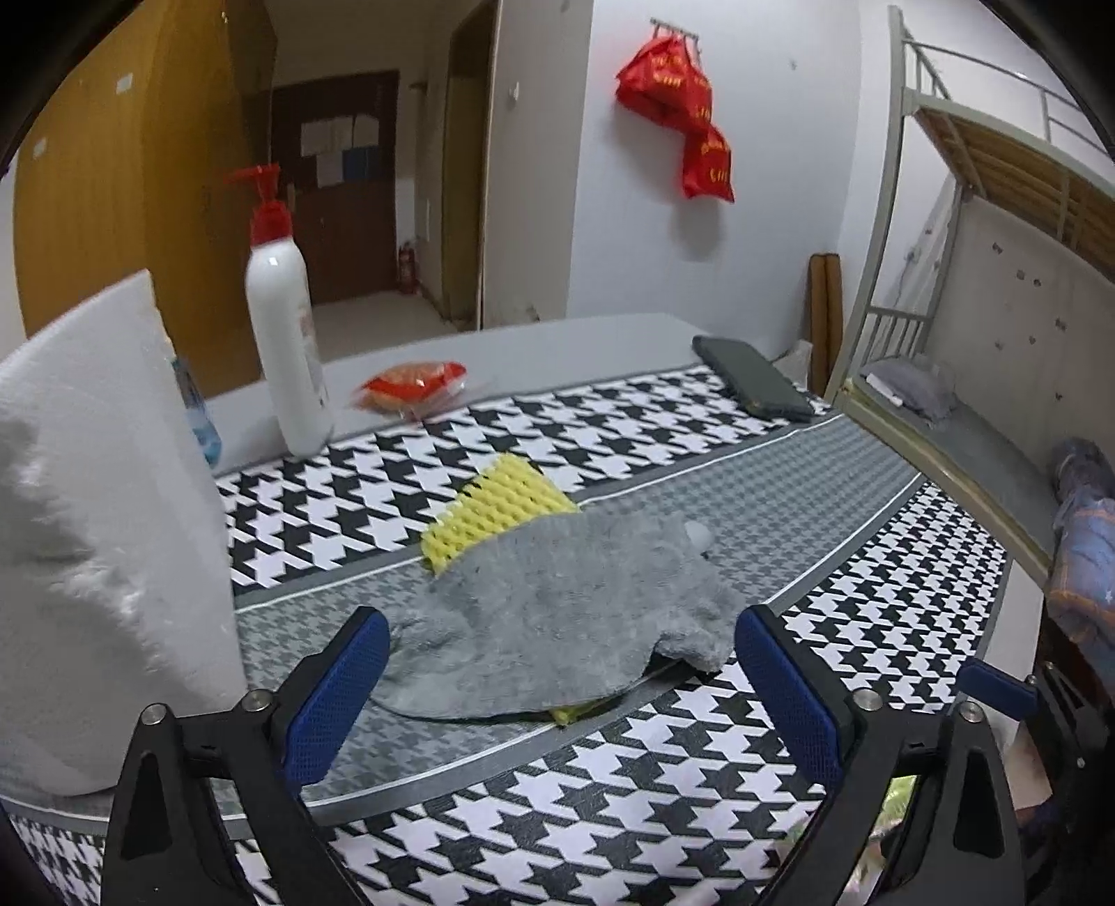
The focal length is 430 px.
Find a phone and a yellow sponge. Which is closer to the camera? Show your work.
Phone: at (760, 388), depth ≈ 36.0 cm
Yellow sponge: at (509, 495), depth ≈ 19.2 cm
Comparison: 19.2 < 36.0
Closer: yellow sponge
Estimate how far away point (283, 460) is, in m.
0.255
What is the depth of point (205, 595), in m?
0.130
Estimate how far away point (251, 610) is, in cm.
16.6
